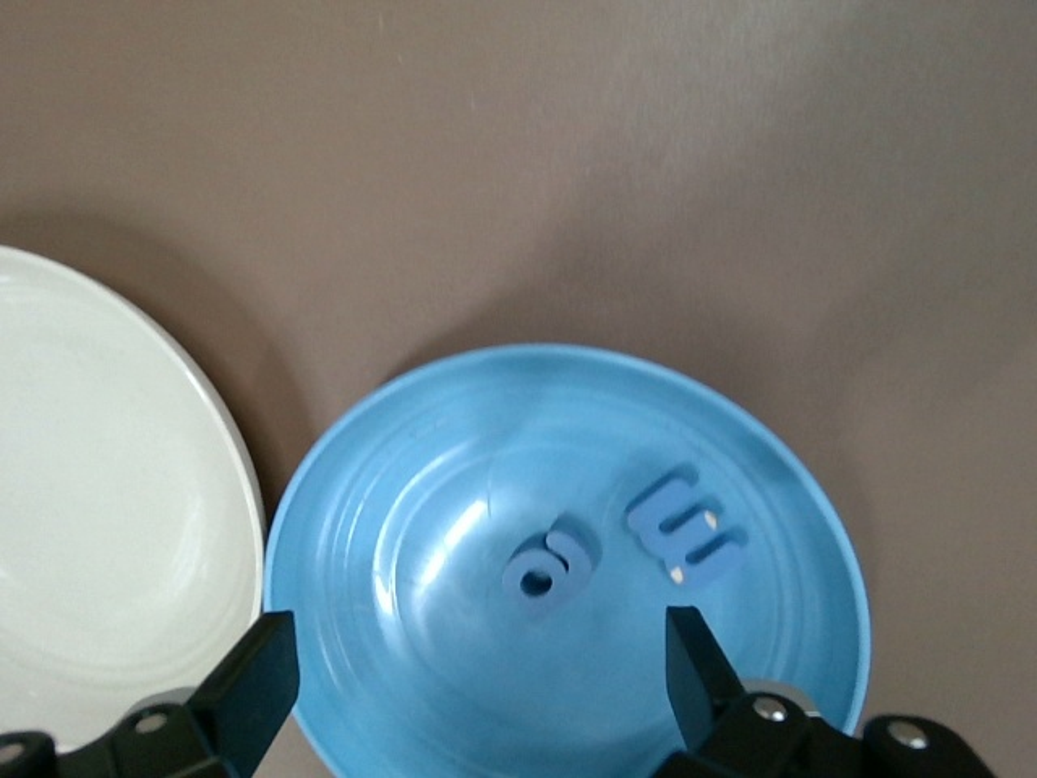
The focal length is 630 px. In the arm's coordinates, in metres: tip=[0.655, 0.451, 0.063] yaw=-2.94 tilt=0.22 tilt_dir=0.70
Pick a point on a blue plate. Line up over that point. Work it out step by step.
Blue plate: pixel (488, 538)
Where the gripper would land: (522, 523)
Gap right in the picture ≈ -0.012 m
Gap up in the picture ≈ -0.007 m
Picture right, in the arm's axes = (cos(yaw), sin(yaw)) = (cos(-2.94), sin(-2.94)) = (-0.980, -0.200)
Picture up, in the arm's axes = (-sin(yaw), cos(yaw)) = (0.200, -0.980)
Move = gap right × picture right + gap up × picture up = -0.012 × (-0.980, -0.200) + (-0.007) × (0.200, -0.980) = (0.010, 0.009) m
Goal = tip + move = (0.655, 0.451) + (0.010, 0.009) = (0.665, 0.460) m
Length of the move = √(0.010² + 0.009²) = 0.013 m
Already lined up (within 0.02 m)? 0.013 < 0.02, so yes
